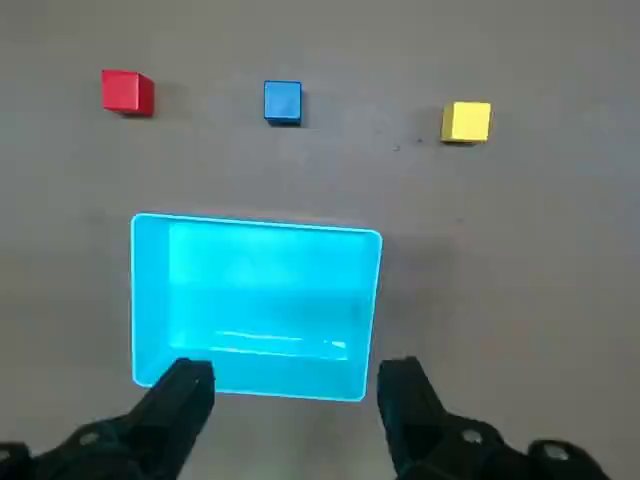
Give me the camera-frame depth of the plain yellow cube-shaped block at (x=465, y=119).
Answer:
About 51.6 cm.
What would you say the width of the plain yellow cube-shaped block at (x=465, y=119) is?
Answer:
About 6.2 cm.
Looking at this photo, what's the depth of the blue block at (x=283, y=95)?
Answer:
About 50.9 cm.
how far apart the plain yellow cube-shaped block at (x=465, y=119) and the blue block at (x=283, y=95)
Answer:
About 24.5 cm.
